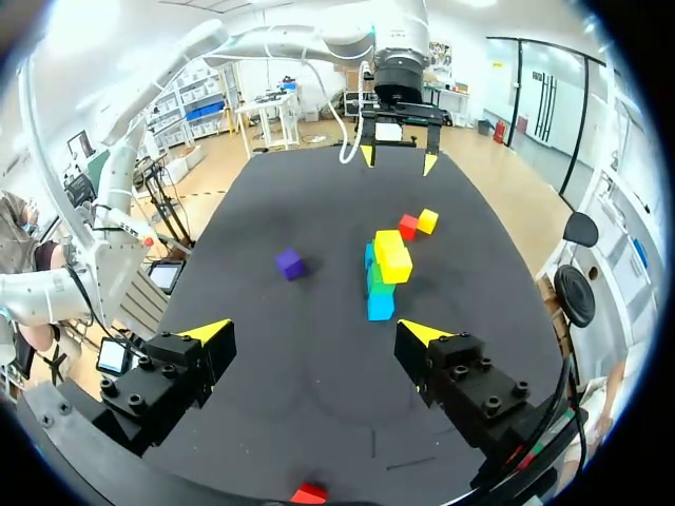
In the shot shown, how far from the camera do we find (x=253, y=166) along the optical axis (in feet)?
2.118

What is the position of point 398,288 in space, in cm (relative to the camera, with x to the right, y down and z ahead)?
(11.2, 6.5, 31.3)

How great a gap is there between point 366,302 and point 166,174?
302.3 centimetres

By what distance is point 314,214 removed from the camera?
1.476 feet

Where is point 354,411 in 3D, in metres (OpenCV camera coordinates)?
(0.037, 0.190, 0.200)

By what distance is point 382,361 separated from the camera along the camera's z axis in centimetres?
24.1

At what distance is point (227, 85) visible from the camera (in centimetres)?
306.6

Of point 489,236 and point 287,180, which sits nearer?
point 489,236

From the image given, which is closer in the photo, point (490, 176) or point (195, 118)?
point (490, 176)

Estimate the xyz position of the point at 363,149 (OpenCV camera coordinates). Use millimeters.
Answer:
(67, -158, 339)

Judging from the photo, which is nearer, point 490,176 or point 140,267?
point 140,267

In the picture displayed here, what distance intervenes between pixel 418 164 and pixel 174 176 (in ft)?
9.571

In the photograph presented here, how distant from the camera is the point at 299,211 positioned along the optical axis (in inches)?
18.12

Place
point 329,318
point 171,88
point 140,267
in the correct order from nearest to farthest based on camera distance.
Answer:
1. point 329,318
2. point 140,267
3. point 171,88

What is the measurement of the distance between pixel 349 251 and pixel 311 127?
351.5 centimetres

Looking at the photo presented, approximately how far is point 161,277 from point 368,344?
1055 millimetres

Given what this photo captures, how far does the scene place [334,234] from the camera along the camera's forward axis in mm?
403

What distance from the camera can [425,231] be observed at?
38.8 centimetres

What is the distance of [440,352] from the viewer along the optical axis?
62 mm

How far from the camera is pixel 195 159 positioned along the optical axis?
8.912 feet

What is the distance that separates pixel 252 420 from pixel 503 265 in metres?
0.470

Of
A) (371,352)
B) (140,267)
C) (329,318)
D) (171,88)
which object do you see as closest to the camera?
(371,352)

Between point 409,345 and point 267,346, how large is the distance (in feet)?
0.748
